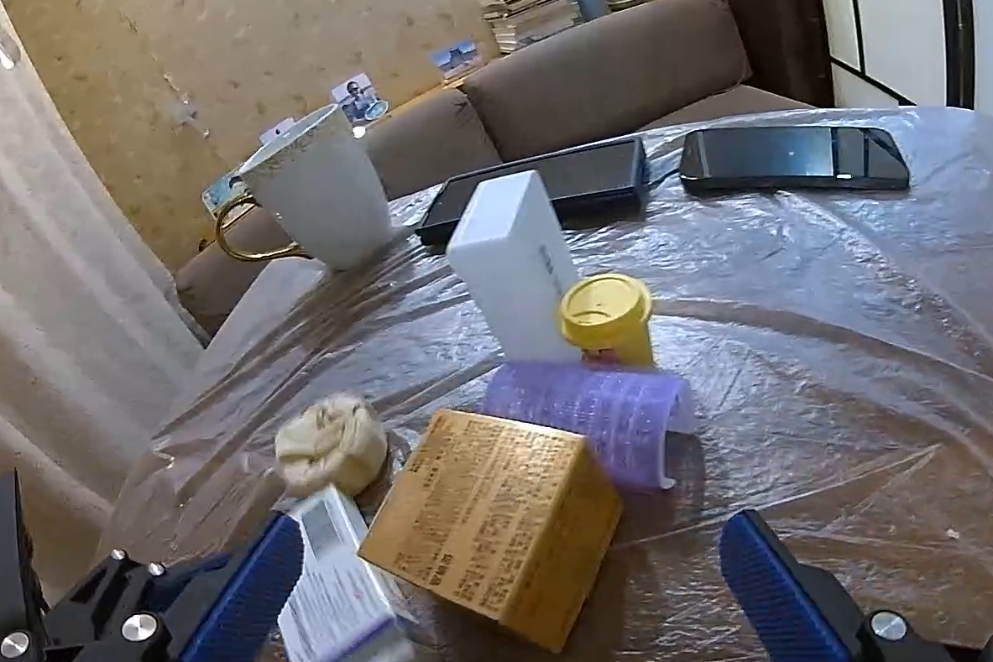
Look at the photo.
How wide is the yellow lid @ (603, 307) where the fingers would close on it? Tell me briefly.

From the image, the width of the yellow lid @ (603, 307) is estimated at 35 mm.

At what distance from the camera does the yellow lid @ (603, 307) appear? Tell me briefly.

The distance between the lens and the yellow lid @ (603, 307) is 183 mm.

